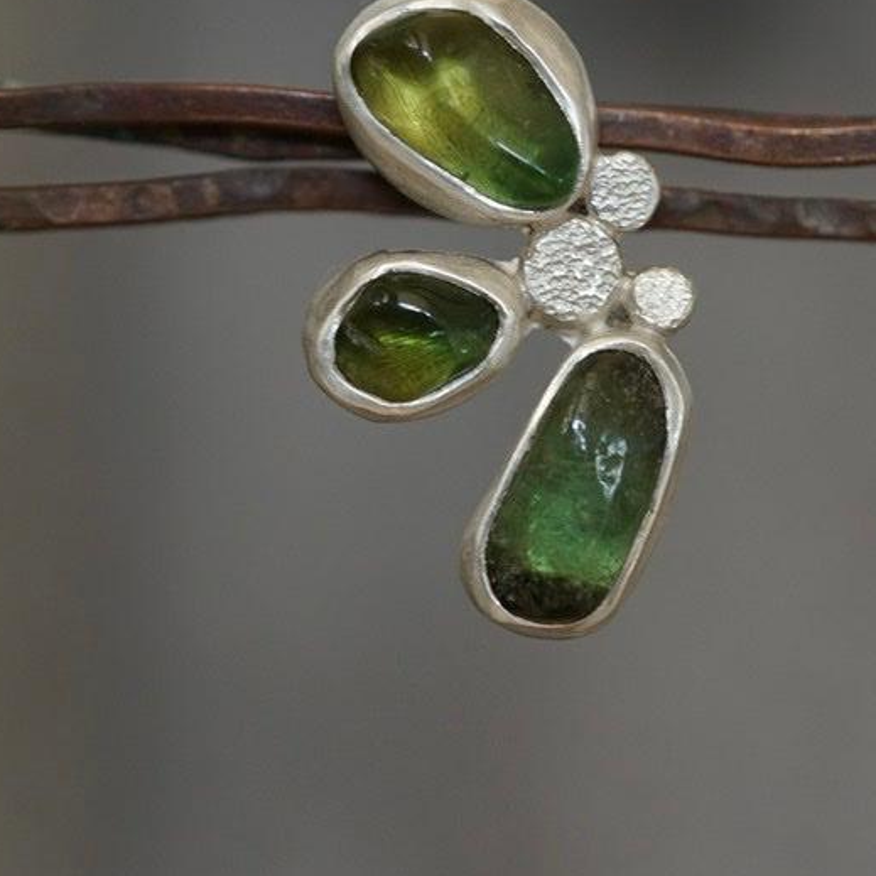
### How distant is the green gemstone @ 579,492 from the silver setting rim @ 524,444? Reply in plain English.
A straight line from the silver setting rim @ 524,444 to the green gemstone @ 579,492 would be 4 mm long.

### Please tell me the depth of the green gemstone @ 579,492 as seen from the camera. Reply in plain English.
The range from the camera to the green gemstone @ 579,492 is 149 mm.

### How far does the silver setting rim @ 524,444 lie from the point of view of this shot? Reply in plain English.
In camera coordinates, the silver setting rim @ 524,444 has a depth of 148 mm.

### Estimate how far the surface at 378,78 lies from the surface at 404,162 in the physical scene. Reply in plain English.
The Euclidean distance from the surface at 404,162 to the surface at 378,78 measures 4 mm.

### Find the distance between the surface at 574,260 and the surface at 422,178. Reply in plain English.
The direct distance between the surface at 574,260 and the surface at 422,178 works out to 8 mm.

